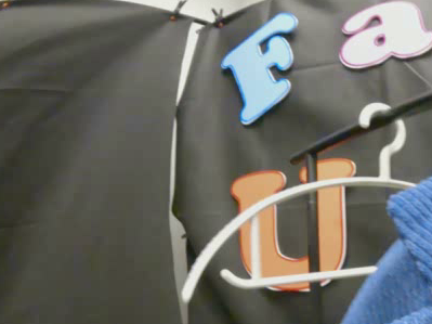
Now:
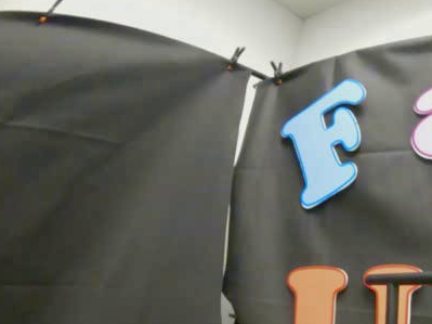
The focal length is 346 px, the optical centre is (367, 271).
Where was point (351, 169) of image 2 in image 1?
[285, 85]
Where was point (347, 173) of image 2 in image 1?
[281, 89]
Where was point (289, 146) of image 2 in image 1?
[229, 75]
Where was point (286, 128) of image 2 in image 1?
[226, 60]
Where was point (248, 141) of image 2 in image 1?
[191, 76]
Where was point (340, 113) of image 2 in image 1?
[274, 41]
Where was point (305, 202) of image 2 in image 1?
[244, 118]
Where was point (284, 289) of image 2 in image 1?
[228, 199]
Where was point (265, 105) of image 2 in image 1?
[207, 45]
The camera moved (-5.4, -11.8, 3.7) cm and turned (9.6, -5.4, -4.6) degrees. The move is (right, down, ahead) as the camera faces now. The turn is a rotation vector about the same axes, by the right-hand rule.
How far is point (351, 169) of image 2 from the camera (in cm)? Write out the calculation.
Match in image 1: (285, 85)
Lens distortion: too large to triangulate
Depth by eye ~ 72.0 cm
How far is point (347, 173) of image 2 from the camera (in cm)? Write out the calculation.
Match in image 1: (281, 89)
Lens distortion: too large to triangulate
Depth by eye ~ 72.3 cm
